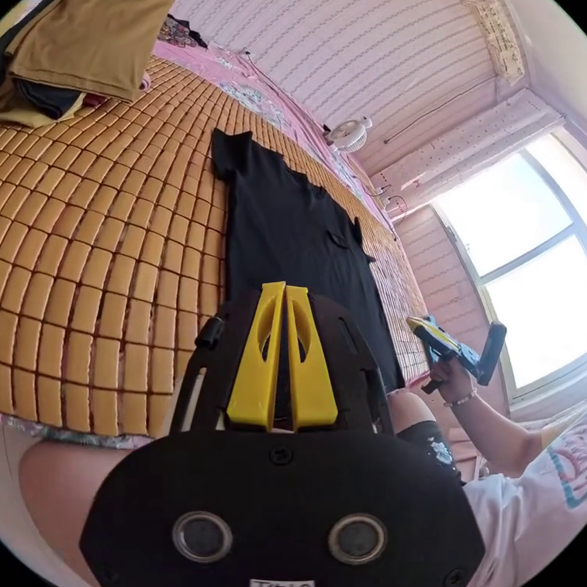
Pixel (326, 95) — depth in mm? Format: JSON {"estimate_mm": 1232}
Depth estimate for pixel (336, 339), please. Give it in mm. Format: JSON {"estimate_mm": 87}
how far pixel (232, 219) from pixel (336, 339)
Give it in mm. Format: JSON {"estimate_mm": 229}
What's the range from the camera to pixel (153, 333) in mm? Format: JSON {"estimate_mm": 156}
